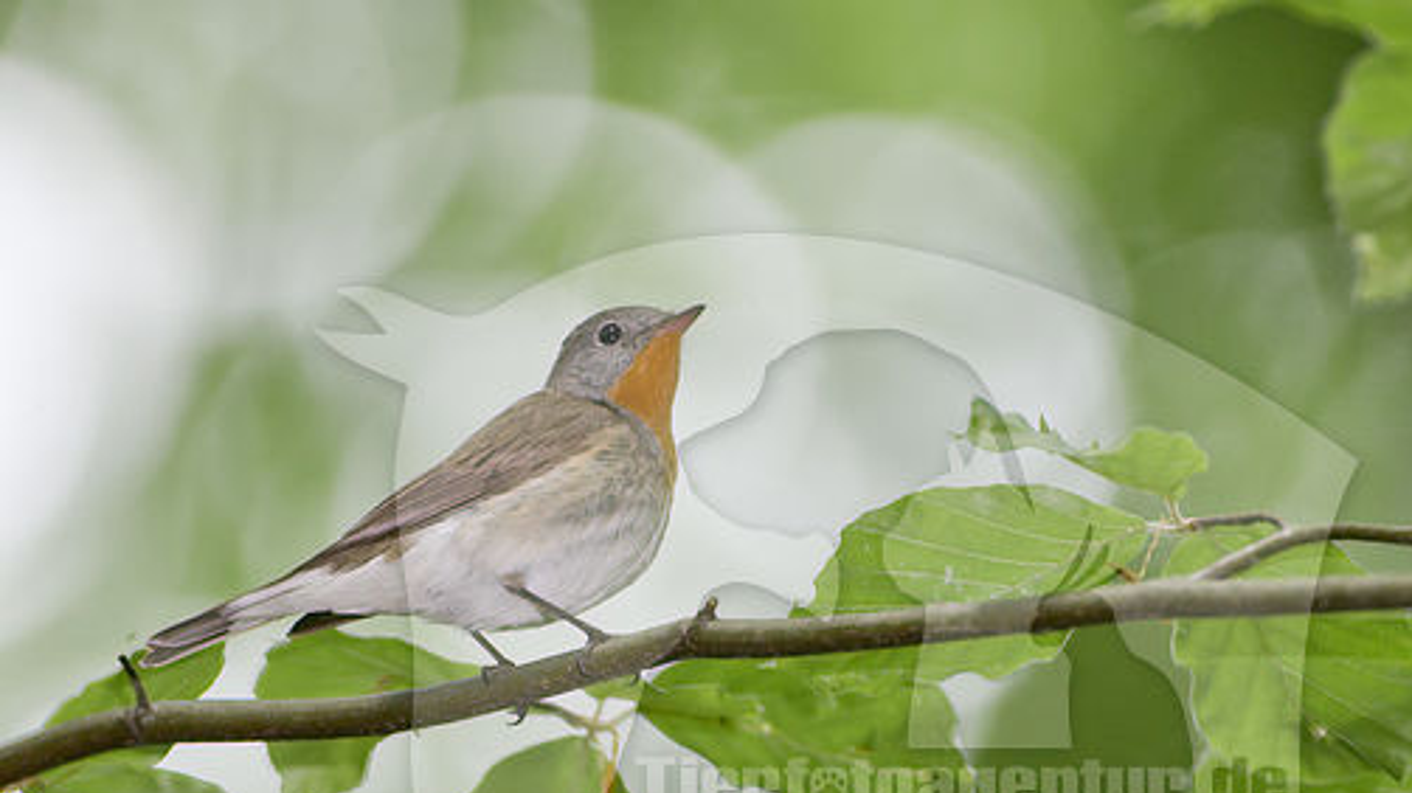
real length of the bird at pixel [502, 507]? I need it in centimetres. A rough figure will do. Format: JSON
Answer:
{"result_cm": 13}
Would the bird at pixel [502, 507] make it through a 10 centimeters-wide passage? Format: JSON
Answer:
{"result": true}
